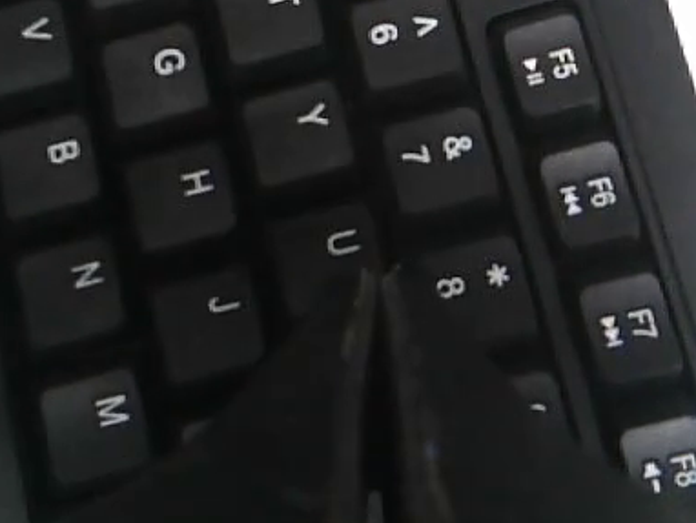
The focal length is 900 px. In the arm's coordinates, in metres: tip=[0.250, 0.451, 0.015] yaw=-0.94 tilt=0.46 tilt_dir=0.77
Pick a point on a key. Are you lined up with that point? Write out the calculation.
Key: at (70, 283)
Where the gripper would land: (379, 373)
Offset right in the image ≈ -0.045 m
Offset up in the image ≈ 0.012 m
Image right, in the arm's axes = (cos(yaw), sin(yaw)) = (cos(-0.94), sin(-0.94)) = (0.590, -0.808)
Image up, in the arm's axes = (-sin(yaw), cos(yaw)) = (0.808, 0.590)
Move = offset right * image right + offset up * image up = -0.045 * (0.590, -0.808) + 0.012 * (0.808, 0.590) = (-0.017, 0.043) m
New position = tip + move = (0.250, 0.451) + (-0.017, 0.043) = (0.233, 0.494) m
Distance to move = sqrt((-0.017)^2 + 0.043^2) = 0.046 m
Lined up (within 0.02 m)? 0.046 >= 0.02, so no
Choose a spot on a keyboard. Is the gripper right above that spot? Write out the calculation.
Keyboard: at (212, 24)
Where the gripper would land: (379, 373)
Offset right in the image ≈ -0.026 m
Offset up in the image ≈ 0.050 m
Image right, in the arm's axes = (cos(yaw), sin(yaw)) = (cos(-0.94), sin(-0.94)) = (0.590, -0.808)
Image up, in the arm's axes = (-sin(yaw), cos(yaw)) = (0.808, 0.590)
Move = offset right * image right + offset up * image up = -0.026 * (0.590, -0.808) + 0.050 * (0.808, 0.590) = (0.025, 0.051) m
New position = tip + move = (0.250, 0.451) + (0.025, 0.051) = (0.275, 0.502) m
Distance to move = sqrt(0.025^2 + 0.051^2) = 0.057 m
Lined up (within 0.02 m)? 0.057 >= 0.02, so no
